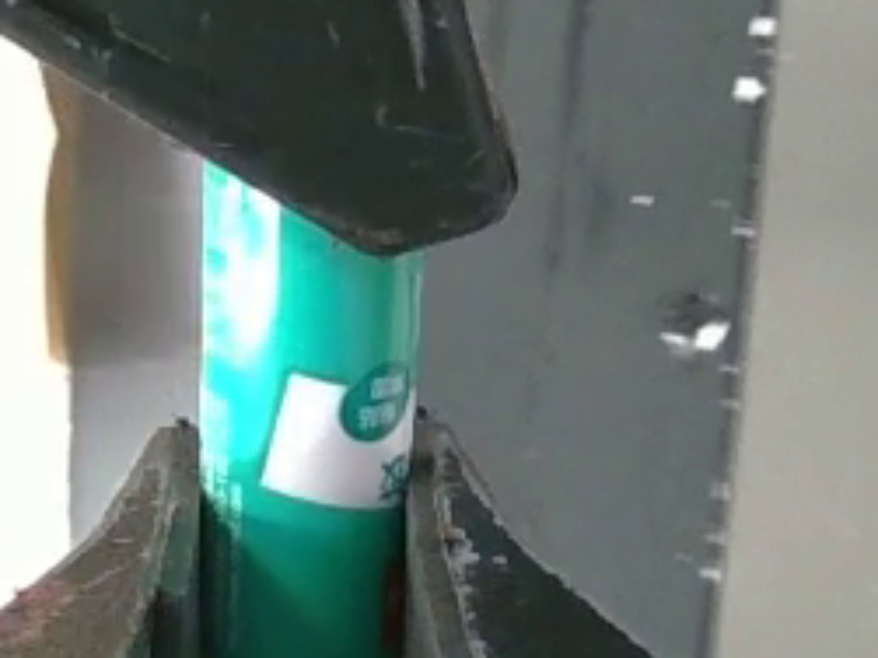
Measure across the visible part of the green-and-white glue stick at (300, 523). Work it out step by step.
Real span ≈ 1.7 cm
Edge pixels: (209, 522), (405, 525)
Apparent span = sqrt((405 - 209)^2 + (525 - 522)^2) = 196 px
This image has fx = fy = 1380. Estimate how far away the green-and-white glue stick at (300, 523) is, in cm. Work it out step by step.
Depth = focal length * real span / apparent span = 1380 * 1.7 / 196 = 12.0 cm
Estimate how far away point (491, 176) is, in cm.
10.5
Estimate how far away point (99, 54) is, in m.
0.100
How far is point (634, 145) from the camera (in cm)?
39.4
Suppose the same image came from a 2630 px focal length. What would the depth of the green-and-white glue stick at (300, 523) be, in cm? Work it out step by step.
Depth = focal length * real span / apparent span = 2630 * 1.7 / 196 = 22.8 cm
